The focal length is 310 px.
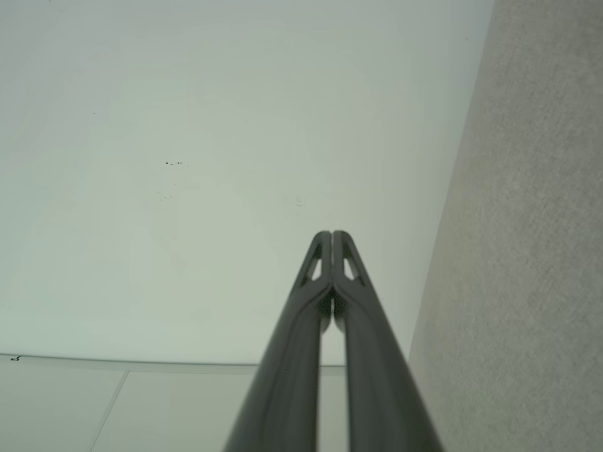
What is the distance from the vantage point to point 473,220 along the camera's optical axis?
0.971 feet

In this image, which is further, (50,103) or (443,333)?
(50,103)

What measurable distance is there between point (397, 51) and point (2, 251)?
1.07 m

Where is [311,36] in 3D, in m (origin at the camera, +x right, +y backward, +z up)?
(0.016, -0.482, 0.302)

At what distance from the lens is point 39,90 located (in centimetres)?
60.0

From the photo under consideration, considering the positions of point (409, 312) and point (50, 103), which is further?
point (409, 312)

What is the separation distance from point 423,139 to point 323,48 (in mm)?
233

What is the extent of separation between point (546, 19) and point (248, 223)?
611mm

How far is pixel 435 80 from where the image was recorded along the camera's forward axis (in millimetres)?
489

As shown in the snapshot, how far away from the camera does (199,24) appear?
0.50m

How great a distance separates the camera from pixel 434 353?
0.42 meters

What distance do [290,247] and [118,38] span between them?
504mm

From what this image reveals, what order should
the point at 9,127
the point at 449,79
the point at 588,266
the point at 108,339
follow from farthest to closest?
the point at 108,339
the point at 9,127
the point at 449,79
the point at 588,266

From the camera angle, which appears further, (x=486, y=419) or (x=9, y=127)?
(x=9, y=127)

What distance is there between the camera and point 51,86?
1.941 feet

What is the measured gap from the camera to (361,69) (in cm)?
49.7

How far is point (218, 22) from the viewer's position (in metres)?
0.49

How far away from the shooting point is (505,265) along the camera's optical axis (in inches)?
9.26

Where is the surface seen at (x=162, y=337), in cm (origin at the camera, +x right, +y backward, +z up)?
(-42.9, -99.2, -34.6)

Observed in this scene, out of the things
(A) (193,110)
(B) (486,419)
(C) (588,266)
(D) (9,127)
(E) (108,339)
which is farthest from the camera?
(E) (108,339)

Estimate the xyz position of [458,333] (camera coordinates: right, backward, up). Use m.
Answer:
(0.176, -0.330, -0.121)

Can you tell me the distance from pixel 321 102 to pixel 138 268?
63.3cm

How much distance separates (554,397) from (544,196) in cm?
13.0
